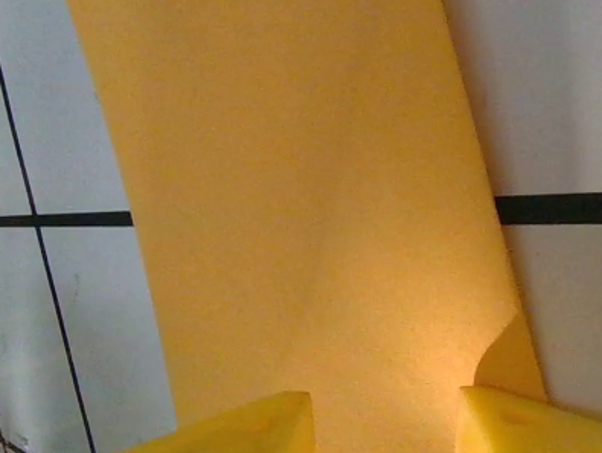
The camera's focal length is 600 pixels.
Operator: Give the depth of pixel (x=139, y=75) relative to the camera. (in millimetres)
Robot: Roughly 136 millimetres from the viewpoint.
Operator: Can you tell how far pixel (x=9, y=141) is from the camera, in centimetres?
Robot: That's 19.9 centimetres.
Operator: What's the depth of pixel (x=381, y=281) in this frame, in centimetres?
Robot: Looks like 9.8 centimetres.
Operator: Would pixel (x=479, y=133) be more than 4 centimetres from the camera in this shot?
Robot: Yes
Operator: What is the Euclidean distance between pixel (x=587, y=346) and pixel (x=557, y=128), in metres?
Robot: Best guess: 0.029 metres.
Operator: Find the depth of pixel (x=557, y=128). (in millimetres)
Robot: Its depth is about 71 millimetres.
